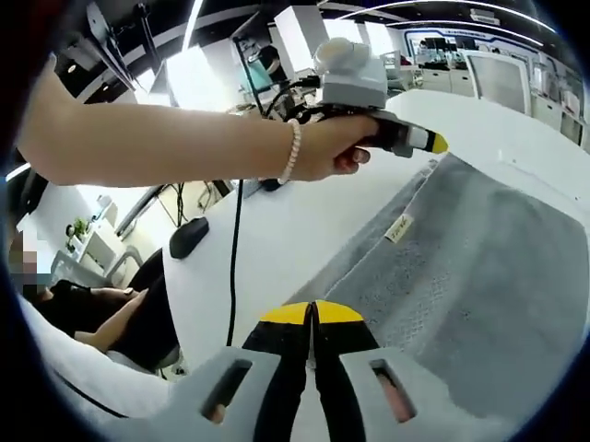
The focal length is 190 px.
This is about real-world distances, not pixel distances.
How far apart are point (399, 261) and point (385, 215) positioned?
0.071 metres

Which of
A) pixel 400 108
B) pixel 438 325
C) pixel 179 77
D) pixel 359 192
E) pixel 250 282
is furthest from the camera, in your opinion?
pixel 179 77

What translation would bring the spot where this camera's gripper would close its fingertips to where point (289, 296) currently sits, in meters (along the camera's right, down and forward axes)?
(-0.029, 0.030, 0.067)

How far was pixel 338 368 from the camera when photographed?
0.055 m

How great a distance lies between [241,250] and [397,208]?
0.223m

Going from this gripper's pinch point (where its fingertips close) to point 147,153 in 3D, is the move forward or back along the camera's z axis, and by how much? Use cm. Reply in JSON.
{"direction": "back", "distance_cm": 2.9}

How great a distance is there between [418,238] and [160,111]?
270 millimetres

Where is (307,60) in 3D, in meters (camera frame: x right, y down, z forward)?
(0.044, -3.334, 3.201)

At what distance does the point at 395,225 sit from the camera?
0.702 ft

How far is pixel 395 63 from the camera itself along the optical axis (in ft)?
5.115

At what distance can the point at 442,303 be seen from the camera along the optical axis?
0.430 feet

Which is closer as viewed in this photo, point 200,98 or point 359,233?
point 359,233

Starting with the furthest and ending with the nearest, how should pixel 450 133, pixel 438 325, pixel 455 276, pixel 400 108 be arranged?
pixel 400 108 > pixel 450 133 > pixel 455 276 > pixel 438 325

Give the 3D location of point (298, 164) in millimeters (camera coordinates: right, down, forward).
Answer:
(-6, -44, 163)

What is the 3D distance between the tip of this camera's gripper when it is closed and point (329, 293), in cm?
5.9

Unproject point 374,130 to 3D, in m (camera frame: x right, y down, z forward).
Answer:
(0.069, -0.085, 0.172)

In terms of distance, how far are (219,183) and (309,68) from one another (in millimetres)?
3890

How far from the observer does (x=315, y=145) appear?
16.0 centimetres

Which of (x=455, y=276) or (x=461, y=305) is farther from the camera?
(x=455, y=276)

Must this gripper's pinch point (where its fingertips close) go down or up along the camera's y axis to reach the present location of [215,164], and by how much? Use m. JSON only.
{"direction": "up", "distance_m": 0.094}

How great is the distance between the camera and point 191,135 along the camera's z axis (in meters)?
0.113

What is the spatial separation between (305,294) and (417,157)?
300 millimetres

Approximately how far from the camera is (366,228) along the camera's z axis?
0.747 ft

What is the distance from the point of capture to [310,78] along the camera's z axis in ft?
0.530

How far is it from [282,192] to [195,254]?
0.190 meters

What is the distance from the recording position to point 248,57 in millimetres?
1222

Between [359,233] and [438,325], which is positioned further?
[359,233]
